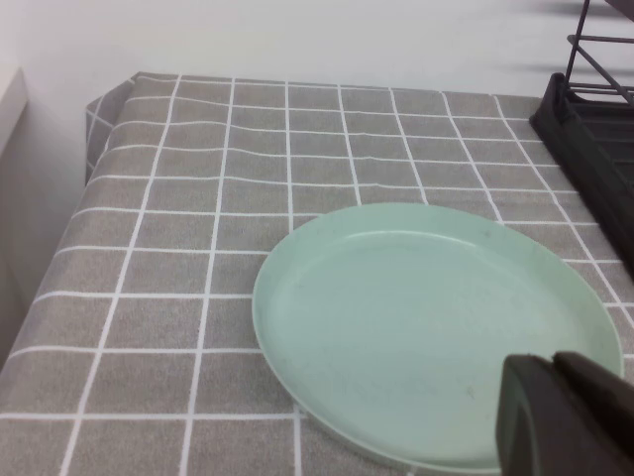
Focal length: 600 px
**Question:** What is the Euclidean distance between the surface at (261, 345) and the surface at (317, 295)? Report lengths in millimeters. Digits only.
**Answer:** 60

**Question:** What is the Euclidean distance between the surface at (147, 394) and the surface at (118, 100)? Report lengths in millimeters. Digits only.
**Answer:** 368

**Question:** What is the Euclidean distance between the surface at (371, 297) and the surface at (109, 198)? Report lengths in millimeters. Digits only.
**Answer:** 196

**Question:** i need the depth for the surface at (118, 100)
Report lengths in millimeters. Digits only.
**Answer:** 571

